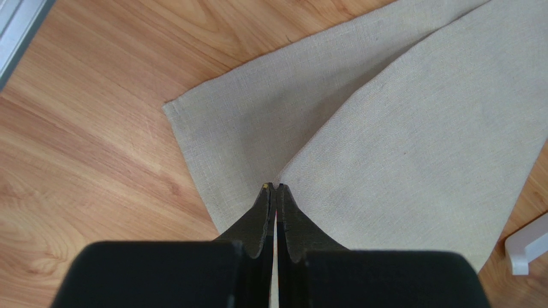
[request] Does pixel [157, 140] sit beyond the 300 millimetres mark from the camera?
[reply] no
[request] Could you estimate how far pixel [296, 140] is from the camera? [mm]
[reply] approximately 216 millimetres
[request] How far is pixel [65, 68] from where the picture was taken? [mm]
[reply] approximately 166 millimetres
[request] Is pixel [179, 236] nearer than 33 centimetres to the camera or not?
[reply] yes
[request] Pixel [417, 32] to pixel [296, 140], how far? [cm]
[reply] approximately 13.1 centimetres
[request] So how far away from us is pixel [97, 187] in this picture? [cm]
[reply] approximately 18.8 centimetres
